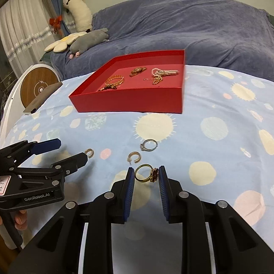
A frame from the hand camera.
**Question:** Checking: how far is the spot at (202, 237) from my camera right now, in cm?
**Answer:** 3.9 cm.

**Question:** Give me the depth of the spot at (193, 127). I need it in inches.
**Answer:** 7.3 in.

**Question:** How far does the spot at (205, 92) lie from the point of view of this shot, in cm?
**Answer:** 22.7 cm.

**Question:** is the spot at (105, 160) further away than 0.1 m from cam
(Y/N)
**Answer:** Y.

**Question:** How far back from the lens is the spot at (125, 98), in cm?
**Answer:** 21.5 cm.

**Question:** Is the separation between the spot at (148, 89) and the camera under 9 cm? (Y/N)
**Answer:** N.

